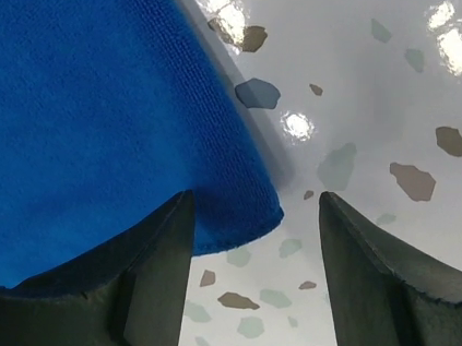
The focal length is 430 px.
1. What's the along-axis gap between the gripper tips and the blue towel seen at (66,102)?
1.3 inches
2. Does the blue towel lie on the left-hand or right-hand side of the gripper?
left
